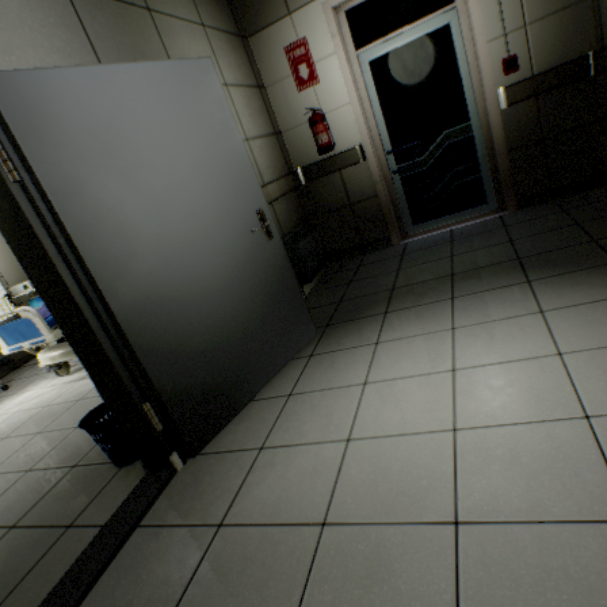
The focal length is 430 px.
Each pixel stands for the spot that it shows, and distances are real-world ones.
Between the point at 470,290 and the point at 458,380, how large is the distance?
3.86ft

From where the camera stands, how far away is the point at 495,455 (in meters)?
1.68

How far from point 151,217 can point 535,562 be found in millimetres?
2231

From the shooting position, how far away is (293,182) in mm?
4920

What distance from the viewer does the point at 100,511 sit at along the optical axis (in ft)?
7.43

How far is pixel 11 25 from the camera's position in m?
2.12

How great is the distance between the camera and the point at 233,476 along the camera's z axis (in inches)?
84.5

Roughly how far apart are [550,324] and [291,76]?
3.79 meters

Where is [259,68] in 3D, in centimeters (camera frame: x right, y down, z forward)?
(-49, -254, 488)

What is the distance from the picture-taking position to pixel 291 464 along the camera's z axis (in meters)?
2.08

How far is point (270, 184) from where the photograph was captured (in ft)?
14.2

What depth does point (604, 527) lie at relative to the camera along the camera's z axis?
1281 millimetres

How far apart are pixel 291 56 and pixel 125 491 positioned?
4438 mm

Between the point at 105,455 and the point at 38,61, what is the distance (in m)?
2.33

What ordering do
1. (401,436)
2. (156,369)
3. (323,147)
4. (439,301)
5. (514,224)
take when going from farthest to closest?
1. (323,147)
2. (514,224)
3. (439,301)
4. (156,369)
5. (401,436)

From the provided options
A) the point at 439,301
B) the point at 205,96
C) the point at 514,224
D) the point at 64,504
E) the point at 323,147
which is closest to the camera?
the point at 64,504

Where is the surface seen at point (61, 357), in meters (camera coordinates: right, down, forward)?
(-2.68, 0.60, 4.71)

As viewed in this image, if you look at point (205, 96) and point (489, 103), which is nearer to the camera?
point (205, 96)

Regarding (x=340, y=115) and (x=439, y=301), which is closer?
(x=439, y=301)

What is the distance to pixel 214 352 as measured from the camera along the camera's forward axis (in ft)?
8.47

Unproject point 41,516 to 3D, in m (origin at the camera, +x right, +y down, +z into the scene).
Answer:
(-1.54, 1.25, 2.43)

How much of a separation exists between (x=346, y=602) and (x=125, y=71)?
2620 millimetres
